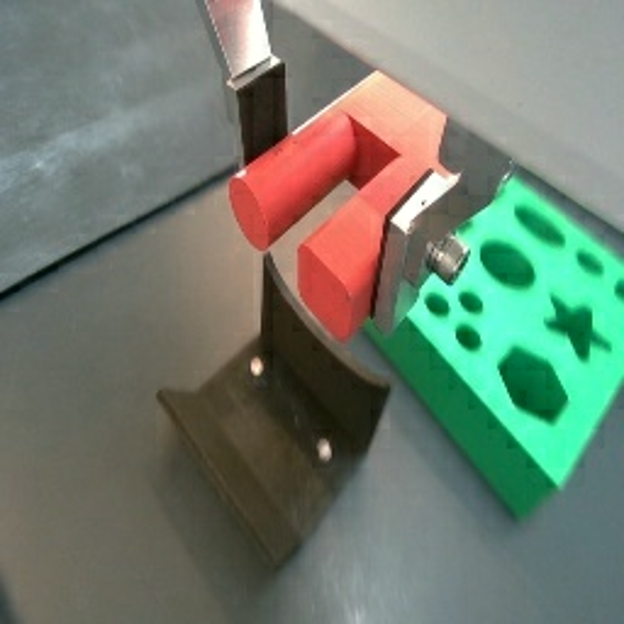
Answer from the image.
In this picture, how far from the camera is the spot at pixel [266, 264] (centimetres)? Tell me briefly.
The camera is 28.9 cm from the spot at pixel [266, 264].

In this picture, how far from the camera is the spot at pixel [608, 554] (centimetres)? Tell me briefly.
The camera is 27.7 cm from the spot at pixel [608, 554].

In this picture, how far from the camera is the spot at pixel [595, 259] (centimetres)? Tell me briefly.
The camera is 37.4 cm from the spot at pixel [595, 259].

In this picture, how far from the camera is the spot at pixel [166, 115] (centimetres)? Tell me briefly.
The camera is 41.4 cm from the spot at pixel [166, 115].

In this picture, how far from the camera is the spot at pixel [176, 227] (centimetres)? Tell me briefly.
The camera is 40.1 cm from the spot at pixel [176, 227].

